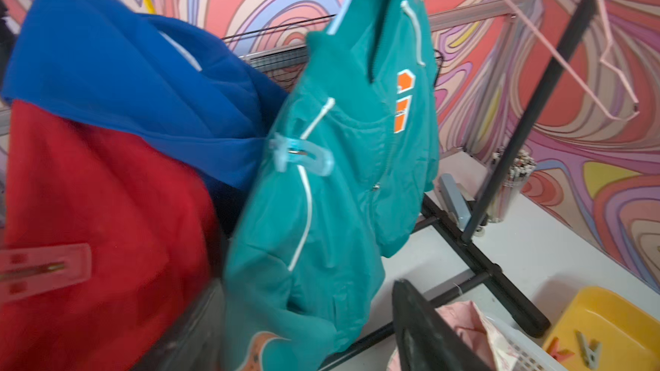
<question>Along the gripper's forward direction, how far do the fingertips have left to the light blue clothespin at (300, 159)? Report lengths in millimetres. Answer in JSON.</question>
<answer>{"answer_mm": 69}</answer>
